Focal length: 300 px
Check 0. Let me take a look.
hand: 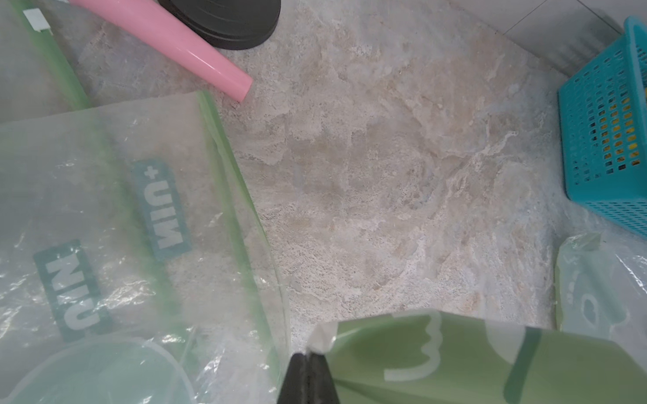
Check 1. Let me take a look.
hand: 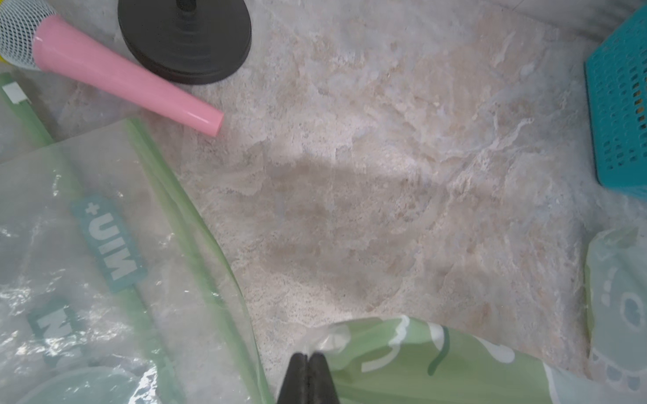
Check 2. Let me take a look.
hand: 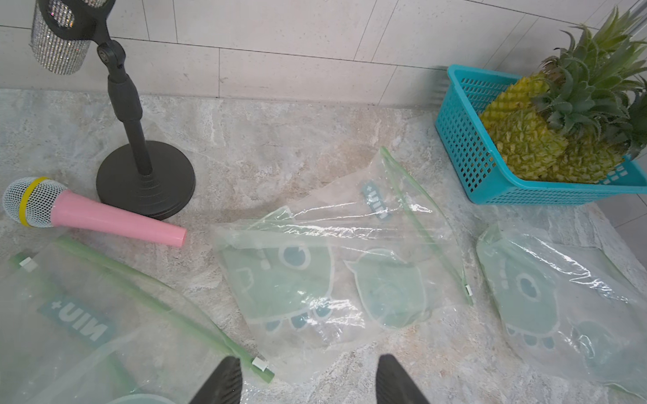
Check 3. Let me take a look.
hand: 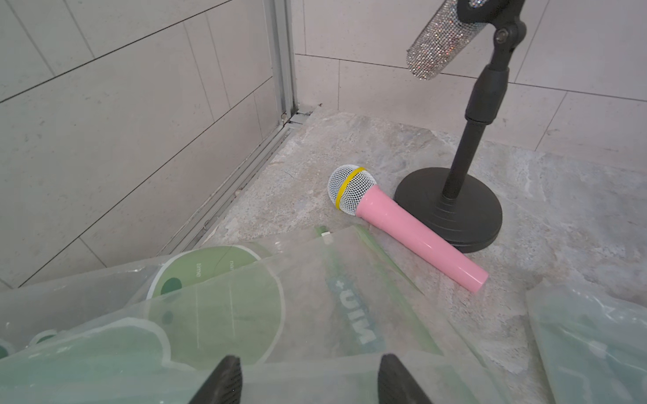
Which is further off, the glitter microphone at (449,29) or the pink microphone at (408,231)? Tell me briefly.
The pink microphone, by depth.
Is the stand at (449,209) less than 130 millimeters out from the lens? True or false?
false
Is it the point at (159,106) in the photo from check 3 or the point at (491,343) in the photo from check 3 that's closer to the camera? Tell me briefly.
I'd say the point at (491,343) in the photo from check 3.
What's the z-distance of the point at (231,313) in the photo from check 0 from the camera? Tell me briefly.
The depth is 217 millimeters.
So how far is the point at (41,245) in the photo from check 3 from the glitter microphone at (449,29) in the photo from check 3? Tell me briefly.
384 millimeters or so.
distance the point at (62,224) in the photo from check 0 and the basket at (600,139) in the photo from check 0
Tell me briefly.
About 593 millimeters, straight-line.
